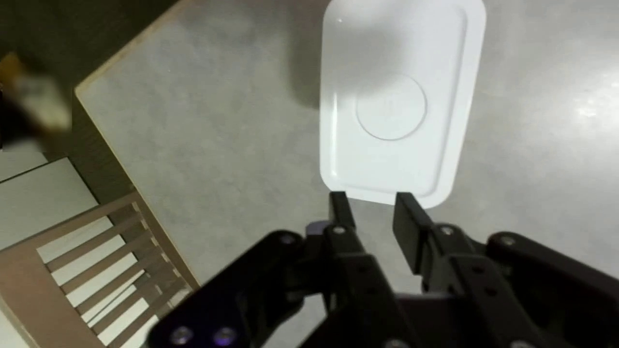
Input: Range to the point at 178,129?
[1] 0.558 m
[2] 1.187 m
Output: 1
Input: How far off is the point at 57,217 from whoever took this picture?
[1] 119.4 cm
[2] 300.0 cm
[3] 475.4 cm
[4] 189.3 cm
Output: 4
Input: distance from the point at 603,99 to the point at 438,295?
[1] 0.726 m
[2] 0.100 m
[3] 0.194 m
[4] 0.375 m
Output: 4
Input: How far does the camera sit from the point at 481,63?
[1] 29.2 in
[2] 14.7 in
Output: 2
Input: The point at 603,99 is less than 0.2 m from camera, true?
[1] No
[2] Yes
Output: 1
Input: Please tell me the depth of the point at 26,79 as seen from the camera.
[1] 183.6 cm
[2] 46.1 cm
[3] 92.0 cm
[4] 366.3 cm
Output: 1
